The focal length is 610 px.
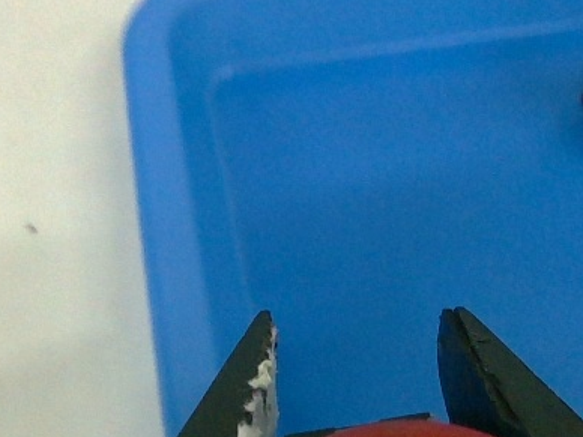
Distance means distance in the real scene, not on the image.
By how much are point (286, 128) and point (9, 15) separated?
0.110 meters

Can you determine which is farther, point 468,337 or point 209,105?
point 209,105

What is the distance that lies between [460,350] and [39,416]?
0.115 m

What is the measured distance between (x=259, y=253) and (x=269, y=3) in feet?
0.268

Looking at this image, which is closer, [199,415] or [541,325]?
[199,415]

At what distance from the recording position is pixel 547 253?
0.182 metres

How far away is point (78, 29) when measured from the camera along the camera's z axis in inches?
8.52

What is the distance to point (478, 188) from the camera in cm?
19.1

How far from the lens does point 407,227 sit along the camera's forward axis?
0.183 m

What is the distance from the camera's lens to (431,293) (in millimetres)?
174

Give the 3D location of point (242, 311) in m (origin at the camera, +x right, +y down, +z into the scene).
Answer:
(-0.013, 0.025, 0.167)

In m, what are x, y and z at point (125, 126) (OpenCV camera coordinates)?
(-0.054, -0.030, 0.198)

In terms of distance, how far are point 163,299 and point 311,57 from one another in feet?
0.359

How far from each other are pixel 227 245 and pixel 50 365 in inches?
2.19

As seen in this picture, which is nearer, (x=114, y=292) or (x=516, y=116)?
(x=114, y=292)

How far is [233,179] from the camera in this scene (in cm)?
18.8

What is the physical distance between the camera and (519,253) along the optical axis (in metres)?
0.182

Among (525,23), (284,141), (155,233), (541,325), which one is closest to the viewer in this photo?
(155,233)

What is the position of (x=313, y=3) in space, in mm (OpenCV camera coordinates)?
(7, -71, 198)

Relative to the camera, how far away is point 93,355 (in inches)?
6.45

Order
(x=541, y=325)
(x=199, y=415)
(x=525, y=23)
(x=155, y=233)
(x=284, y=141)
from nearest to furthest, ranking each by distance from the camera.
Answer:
(x=199, y=415) < (x=155, y=233) < (x=541, y=325) < (x=284, y=141) < (x=525, y=23)

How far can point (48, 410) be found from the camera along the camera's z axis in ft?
0.516

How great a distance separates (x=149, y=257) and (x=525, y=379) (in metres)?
0.092
